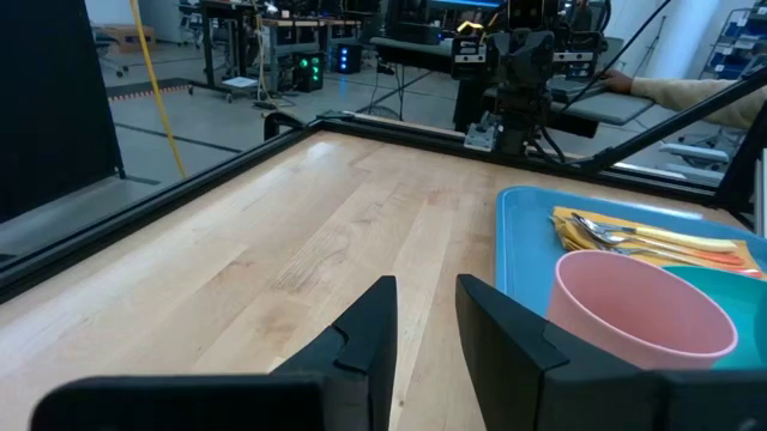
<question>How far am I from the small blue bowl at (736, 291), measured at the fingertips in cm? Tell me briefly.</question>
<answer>Looks like 41.8 cm.</answer>
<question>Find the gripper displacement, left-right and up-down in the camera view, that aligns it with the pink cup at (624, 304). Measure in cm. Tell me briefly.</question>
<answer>About 12.9 cm right and 6.9 cm down.</answer>
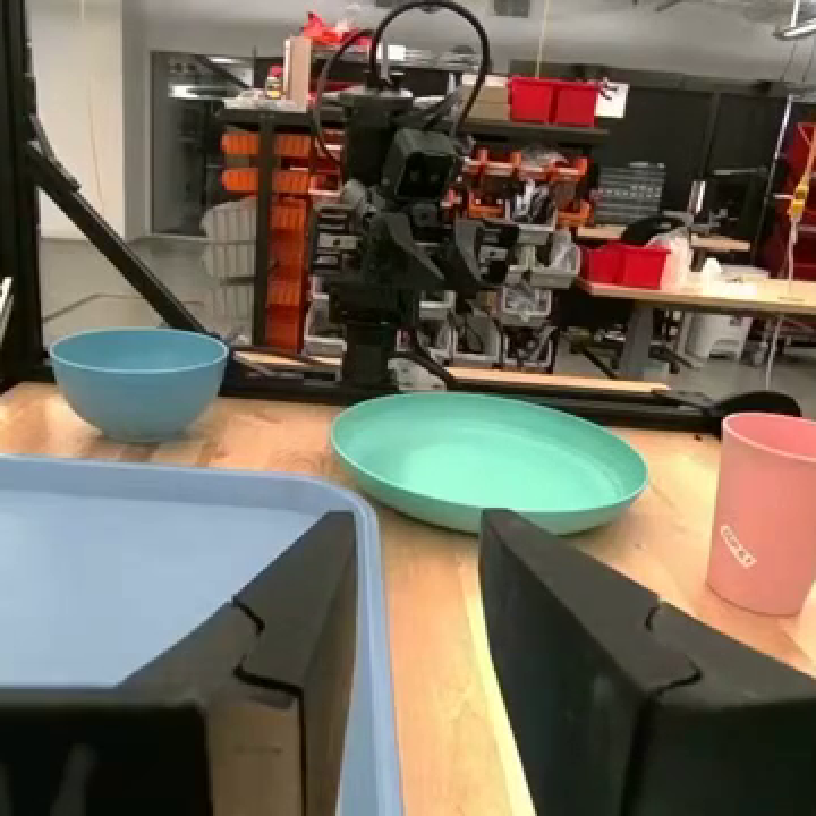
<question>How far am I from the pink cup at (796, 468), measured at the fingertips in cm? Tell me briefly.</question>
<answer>Looks like 37.7 cm.</answer>
